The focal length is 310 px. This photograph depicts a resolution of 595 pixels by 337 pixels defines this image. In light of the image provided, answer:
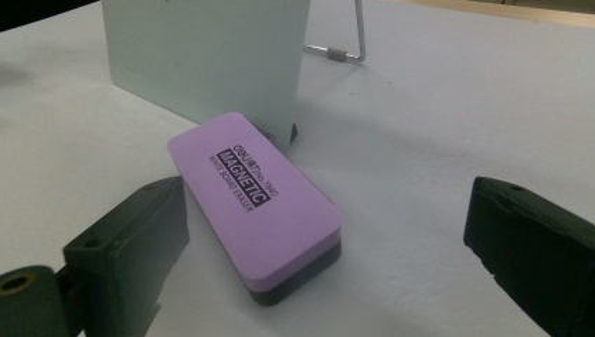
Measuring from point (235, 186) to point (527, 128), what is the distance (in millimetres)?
197

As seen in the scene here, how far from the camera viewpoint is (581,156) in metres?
0.18

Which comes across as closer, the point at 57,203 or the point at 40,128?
the point at 57,203

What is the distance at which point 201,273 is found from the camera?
0.15 meters

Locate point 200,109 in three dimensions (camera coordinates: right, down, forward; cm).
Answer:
(-7.3, -4.4, 23.2)

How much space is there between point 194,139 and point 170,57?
92 millimetres

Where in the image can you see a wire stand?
(343, 51)

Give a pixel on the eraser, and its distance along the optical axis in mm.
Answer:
[257,200], 146 mm

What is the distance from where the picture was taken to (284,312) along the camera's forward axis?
137 millimetres

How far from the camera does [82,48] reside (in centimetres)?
36.3

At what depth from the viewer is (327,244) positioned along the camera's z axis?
13.3cm

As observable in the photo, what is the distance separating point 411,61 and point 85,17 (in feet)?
1.50

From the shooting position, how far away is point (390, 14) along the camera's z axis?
0.36m

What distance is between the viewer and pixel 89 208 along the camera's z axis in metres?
0.19

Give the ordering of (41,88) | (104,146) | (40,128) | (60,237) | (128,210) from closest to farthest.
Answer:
1. (128,210)
2. (60,237)
3. (104,146)
4. (40,128)
5. (41,88)

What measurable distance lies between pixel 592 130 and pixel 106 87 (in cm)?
39.0

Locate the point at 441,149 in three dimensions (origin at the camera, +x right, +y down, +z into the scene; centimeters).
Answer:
(9.3, -1.2, 19.9)

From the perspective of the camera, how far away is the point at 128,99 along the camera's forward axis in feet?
0.90

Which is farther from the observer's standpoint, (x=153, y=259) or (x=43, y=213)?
(x=43, y=213)
